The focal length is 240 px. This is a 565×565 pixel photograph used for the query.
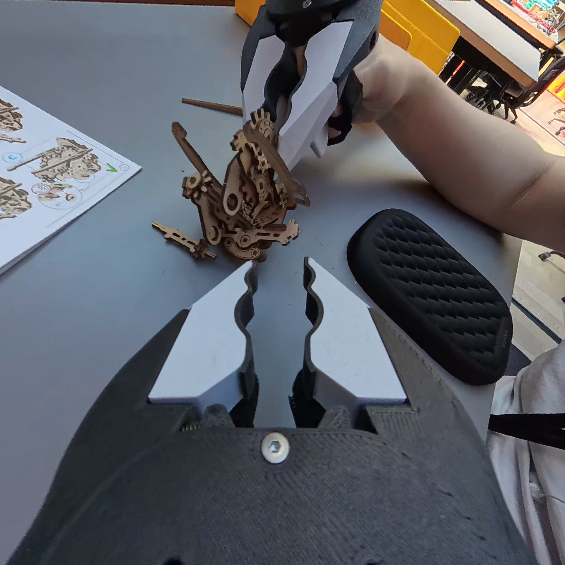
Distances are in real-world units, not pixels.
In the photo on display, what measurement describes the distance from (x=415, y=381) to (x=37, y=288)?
0.193 m

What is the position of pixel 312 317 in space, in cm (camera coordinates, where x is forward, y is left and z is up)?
(10.9, -1.4, -1.6)

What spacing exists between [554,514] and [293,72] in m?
0.362

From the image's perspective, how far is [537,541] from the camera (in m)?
0.164

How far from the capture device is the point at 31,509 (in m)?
0.102

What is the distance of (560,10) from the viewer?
11.854 feet

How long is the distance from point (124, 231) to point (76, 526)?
167 millimetres

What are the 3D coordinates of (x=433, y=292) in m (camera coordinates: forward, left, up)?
(0.221, -0.141, -0.009)

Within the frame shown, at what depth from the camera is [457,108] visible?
251 mm

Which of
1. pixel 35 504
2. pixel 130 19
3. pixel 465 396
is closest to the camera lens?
pixel 35 504

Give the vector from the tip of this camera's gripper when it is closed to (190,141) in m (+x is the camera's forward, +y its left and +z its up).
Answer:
(0.072, 0.086, 0.119)

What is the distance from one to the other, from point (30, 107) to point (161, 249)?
0.155 metres

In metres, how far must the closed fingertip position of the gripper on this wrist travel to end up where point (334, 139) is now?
0.169

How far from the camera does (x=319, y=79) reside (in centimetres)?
14.2

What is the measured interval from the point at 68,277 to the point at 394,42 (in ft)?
1.271

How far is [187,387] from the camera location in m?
0.066

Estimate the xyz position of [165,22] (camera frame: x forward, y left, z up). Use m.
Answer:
(0.293, 0.145, 0.321)

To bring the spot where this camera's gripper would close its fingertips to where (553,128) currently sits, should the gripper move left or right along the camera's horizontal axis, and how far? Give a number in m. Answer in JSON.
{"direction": "right", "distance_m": 4.339}

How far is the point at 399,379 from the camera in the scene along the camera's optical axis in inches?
2.67

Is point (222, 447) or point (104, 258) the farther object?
point (104, 258)

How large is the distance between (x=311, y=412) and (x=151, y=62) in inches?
14.60

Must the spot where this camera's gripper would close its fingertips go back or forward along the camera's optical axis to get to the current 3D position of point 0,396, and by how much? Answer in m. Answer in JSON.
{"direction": "back", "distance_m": 0.040}

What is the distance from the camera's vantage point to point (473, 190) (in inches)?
11.65

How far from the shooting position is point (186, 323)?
88 mm

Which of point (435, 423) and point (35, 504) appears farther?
point (35, 504)

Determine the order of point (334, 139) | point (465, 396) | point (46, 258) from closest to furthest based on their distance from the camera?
point (46, 258), point (465, 396), point (334, 139)
